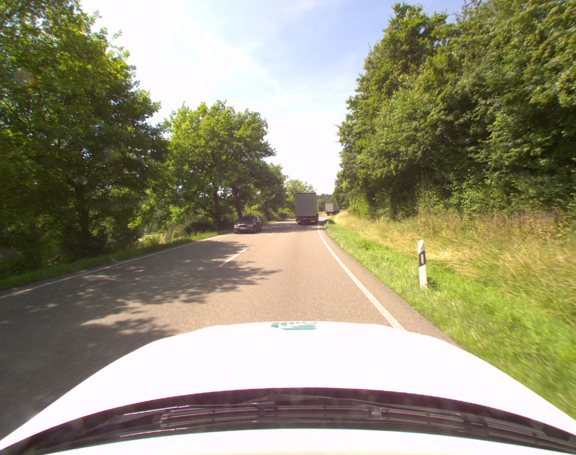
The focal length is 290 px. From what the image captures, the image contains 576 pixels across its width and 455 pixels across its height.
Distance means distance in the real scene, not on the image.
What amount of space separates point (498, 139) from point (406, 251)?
4371 millimetres

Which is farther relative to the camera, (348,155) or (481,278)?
(348,155)

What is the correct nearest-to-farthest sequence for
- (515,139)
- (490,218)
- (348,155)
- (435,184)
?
(515,139) → (490,218) → (435,184) → (348,155)

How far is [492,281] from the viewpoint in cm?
591

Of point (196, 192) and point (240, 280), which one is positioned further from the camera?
point (196, 192)

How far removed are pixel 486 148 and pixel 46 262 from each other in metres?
16.0

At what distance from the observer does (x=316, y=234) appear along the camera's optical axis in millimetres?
20458

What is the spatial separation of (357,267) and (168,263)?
19.3 ft

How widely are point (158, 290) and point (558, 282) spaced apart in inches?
276

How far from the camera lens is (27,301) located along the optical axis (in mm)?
5469

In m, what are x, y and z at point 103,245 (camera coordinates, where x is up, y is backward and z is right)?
(-0.83, -14.04, -8.86)

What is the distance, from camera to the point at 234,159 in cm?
2981

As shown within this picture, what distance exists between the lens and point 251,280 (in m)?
6.73

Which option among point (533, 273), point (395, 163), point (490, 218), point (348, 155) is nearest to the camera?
point (533, 273)

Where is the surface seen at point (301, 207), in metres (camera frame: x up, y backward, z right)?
(2.47, -34.73, 1.64)

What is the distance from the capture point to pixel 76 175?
1298cm

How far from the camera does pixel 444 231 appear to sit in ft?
34.7

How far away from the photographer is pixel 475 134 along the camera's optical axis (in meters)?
10.2

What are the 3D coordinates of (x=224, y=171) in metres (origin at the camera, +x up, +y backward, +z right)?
(5.34, -27.32, -6.05)

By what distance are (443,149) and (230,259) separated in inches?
384

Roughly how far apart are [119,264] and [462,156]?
1311 cm

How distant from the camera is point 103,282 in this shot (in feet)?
22.8

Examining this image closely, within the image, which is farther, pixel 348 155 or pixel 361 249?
pixel 348 155
